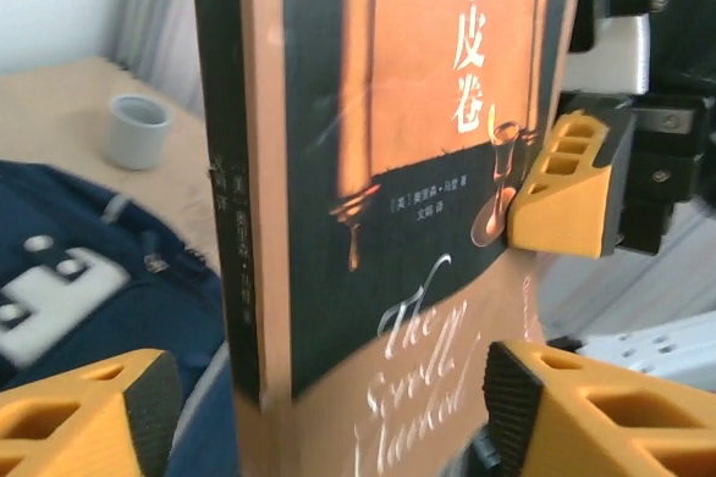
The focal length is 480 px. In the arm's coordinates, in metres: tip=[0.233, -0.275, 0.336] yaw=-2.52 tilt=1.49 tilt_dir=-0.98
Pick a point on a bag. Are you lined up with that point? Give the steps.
Bag: pixel (47, 279)
Spot straight below the gripper: (305, 395)
Gap right in the picture ≈ -0.133 m
Gap up in the picture ≈ 0.230 m
Picture right, in the arm's axes = (cos(yaw), sin(yaw)) = (cos(-2.52), sin(-2.52)) = (-0.813, -0.582)
Picture up, in the arm's axes = (-sin(yaw), cos(yaw)) = (0.582, -0.813)
Move = gap right × picture right + gap up × picture up = -0.133 × (-0.813, -0.582) + 0.230 × (0.582, -0.813) = (0.242, -0.110) m
New position = tip + move = (0.233, -0.275) + (0.242, -0.110) = (0.475, -0.385) m
Length of the move = √(0.242² + (-0.110)²) = 0.266 m
Lined up (within 0.02 m)? 0.266 ≥ 0.02, so no
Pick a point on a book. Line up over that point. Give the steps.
Book: pixel (401, 145)
Spot straight below the gripper: (305, 395)
Gap right in the picture ≈ 0.003 m
Gap up in the picture ≈ 0.036 m
Picture right, in the arm's axes = (cos(yaw), sin(yaw)) = (cos(-2.52), sin(-2.52)) = (-0.813, -0.582)
Picture up, in the arm's axes = (-sin(yaw), cos(yaw)) = (0.582, -0.813)
Move = gap right × picture right + gap up × picture up = 0.003 × (-0.813, -0.582) + 0.036 × (0.582, -0.813) = (0.019, -0.031) m
New position = tip + move = (0.233, -0.275) + (0.019, -0.031) = (0.252, -0.306) m
Length of the move = √(0.019² + (-0.031)²) = 0.036 m
Lined up to begin with (within 0.02 m)? 0.036 ≥ 0.02, so no
